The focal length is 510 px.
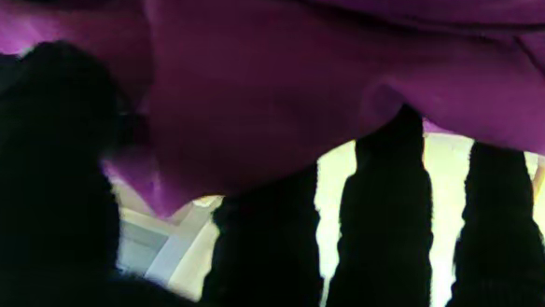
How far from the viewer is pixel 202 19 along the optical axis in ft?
0.362

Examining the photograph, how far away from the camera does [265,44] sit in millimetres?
108

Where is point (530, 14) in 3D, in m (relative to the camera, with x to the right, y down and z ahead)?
(0.050, -0.027, 0.090)

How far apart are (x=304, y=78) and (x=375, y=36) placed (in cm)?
1.8

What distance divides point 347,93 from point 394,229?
0.109 feet

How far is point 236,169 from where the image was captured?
11.2cm

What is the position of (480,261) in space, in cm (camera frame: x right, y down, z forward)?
(4.8, 2.5, 11.3)

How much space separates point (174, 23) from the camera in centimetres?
11.2

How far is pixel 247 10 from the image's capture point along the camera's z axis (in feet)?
0.359

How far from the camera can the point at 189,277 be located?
2.498 feet

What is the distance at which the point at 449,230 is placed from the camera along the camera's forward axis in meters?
0.625

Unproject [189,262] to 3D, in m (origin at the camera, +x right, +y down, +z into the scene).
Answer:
(-0.111, 0.153, 0.771)

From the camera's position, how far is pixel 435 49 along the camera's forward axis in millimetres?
104

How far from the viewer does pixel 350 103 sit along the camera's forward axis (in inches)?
4.19
